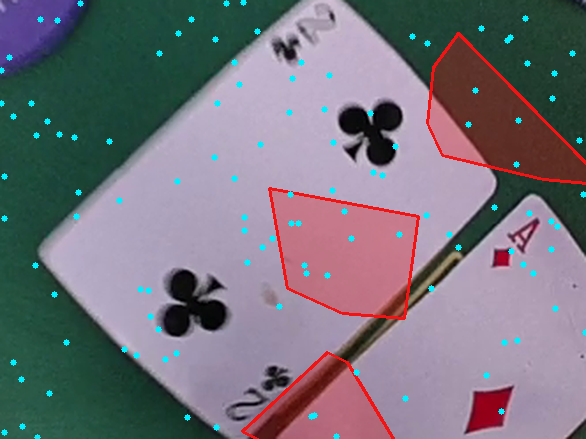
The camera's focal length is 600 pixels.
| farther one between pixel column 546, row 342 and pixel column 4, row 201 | pixel column 546, row 342 |
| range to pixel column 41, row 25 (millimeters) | 113 |
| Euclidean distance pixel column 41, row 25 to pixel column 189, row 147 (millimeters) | 41 |
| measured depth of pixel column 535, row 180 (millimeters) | 137 |
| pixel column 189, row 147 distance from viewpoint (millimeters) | 122 |
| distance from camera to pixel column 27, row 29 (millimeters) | 112 |
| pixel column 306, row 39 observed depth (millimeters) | 125 |
